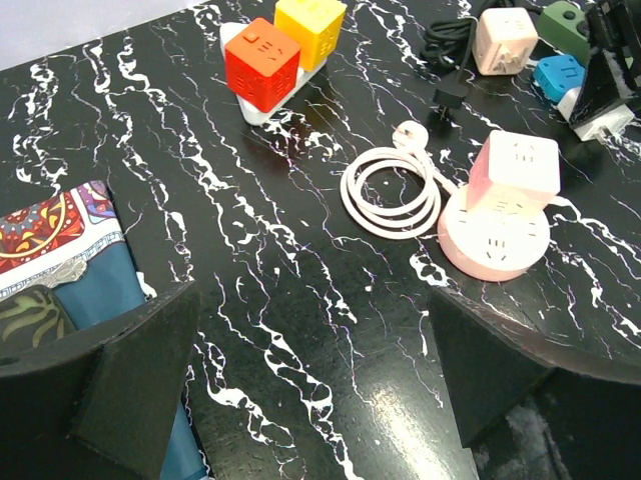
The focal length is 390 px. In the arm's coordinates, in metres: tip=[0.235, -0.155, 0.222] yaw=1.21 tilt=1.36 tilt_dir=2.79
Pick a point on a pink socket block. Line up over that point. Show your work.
Pink socket block: pixel (515, 175)
Where the gripper would land: (319, 382)
Offset right in the image ≈ 0.164 m
Offset up in the image ≈ 0.155 m
Image right, in the arm's axes = (cos(yaw), sin(yaw)) = (cos(1.21), sin(1.21)) = (0.353, 0.936)
Image up, in the arm's axes = (-sin(yaw), cos(yaw)) = (-0.936, 0.353)
Move = offset right × image right + offset up × image up = 0.164 × (0.353, 0.936) + 0.155 × (-0.936, 0.353) = (-0.087, 0.208) m
New position = tip + move = (0.235, -0.155) + (-0.087, 0.208) = (0.148, 0.053) m
Distance to move = √((-0.087)² + 0.208²) = 0.225 m
Already lined up (within 0.02 m)? 0.225 ≥ 0.02, so no
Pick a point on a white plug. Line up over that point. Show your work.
White plug: pixel (491, 245)
Where the gripper would land: (319, 382)
Offset right in the image ≈ 0.158 m
Offset up in the image ≈ 0.119 m
Image right, in the arm's axes = (cos(yaw), sin(yaw)) = (cos(1.21), sin(1.21)) = (0.353, 0.936)
Image up, in the arm's axes = (-sin(yaw), cos(yaw)) = (-0.936, 0.353)
Move = offset right × image right + offset up × image up = 0.158 × (0.353, 0.936) + 0.119 × (-0.936, 0.353) = (-0.056, 0.190) m
New position = tip + move = (0.235, -0.155) + (-0.056, 0.190) = (0.179, 0.035) m
Distance to move = √((-0.056)² + 0.190²) = 0.198 m
Already lined up (within 0.02 m)? 0.198 ≥ 0.02, so no
